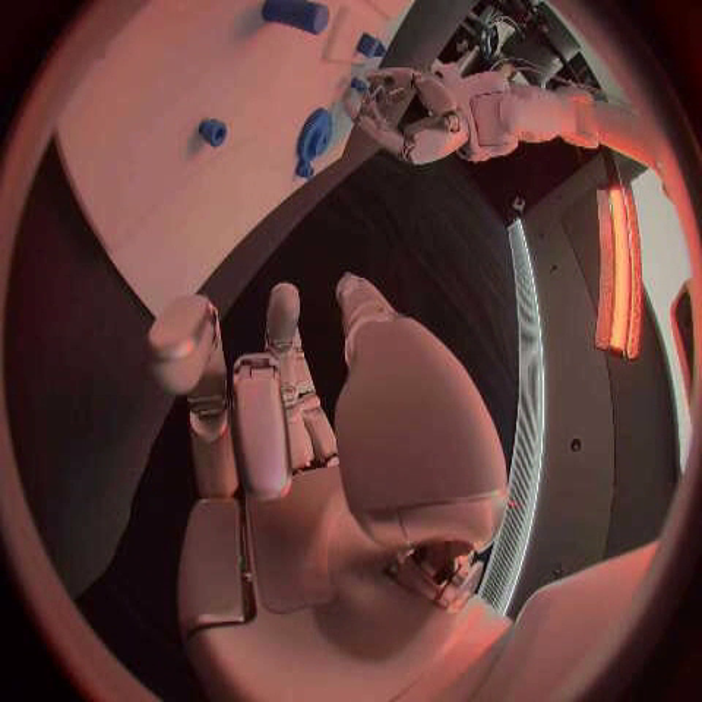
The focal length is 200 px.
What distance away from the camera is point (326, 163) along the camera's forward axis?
29.6 cm

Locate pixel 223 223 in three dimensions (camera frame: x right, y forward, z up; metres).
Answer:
(-0.123, 0.159, 0.102)

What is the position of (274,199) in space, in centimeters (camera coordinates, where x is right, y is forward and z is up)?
(-9.8, 22.9, 16.4)

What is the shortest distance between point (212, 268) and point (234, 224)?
0.154 ft

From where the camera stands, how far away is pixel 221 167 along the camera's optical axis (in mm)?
111

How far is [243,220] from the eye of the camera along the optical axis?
0.192 m

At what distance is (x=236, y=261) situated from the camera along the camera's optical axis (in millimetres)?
236

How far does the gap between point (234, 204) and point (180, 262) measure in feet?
0.236

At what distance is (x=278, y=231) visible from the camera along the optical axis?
315mm

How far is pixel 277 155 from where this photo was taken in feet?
0.554

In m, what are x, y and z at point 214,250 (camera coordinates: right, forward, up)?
(-0.140, 0.172, 0.085)

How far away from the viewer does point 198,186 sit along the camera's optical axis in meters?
0.101

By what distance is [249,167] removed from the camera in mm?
142

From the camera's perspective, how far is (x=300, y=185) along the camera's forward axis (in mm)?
267

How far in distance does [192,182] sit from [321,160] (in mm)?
244

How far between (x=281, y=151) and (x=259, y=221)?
0.281ft
